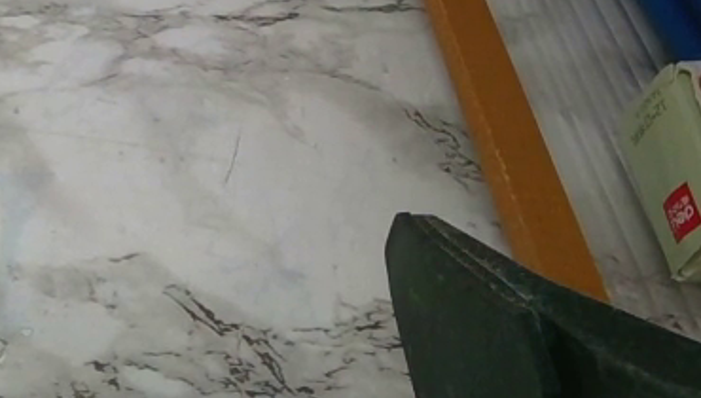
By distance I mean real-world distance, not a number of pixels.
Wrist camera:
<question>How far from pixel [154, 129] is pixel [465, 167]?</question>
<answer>10.0 cm</answer>
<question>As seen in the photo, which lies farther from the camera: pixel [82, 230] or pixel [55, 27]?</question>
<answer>Pixel [55, 27]</answer>
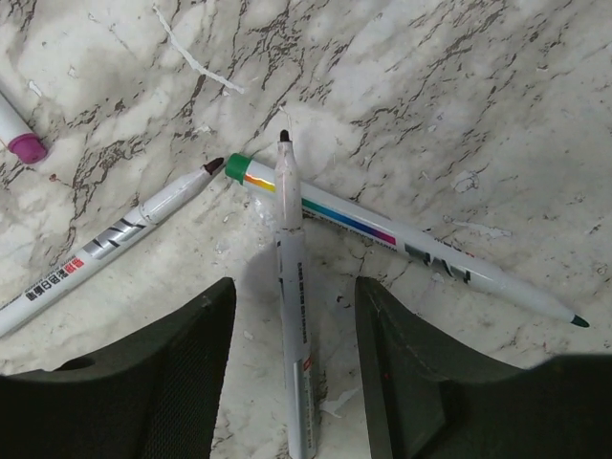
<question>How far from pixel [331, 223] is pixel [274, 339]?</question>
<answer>5.2 cm</answer>
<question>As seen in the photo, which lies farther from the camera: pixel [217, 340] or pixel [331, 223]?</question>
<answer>Pixel [331, 223]</answer>
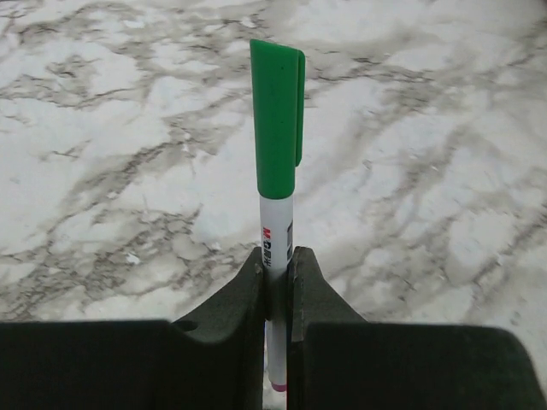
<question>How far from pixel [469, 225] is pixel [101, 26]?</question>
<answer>32.5 cm</answer>
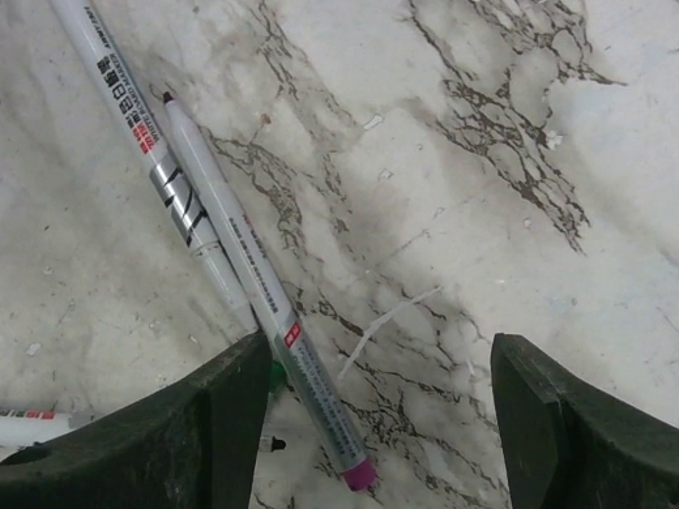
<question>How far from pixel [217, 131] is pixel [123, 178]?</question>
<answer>3.2 cm</answer>
